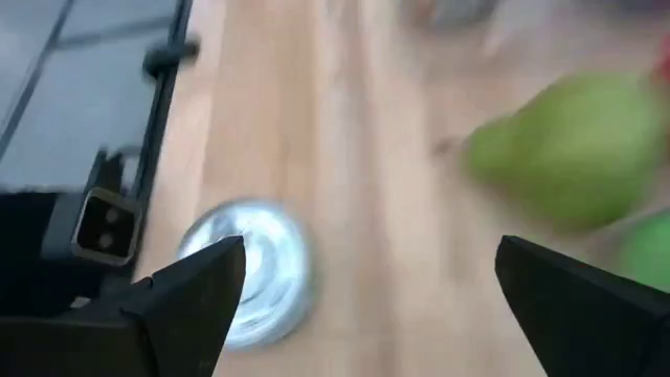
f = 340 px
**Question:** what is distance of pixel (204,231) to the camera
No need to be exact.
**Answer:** 0.20 meters

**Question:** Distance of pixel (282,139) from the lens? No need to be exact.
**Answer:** 0.26 meters

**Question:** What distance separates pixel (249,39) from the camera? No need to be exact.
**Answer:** 0.32 meters

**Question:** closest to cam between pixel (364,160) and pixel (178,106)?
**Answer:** Pixel (364,160)

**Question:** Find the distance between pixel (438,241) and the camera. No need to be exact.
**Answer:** 0.20 meters

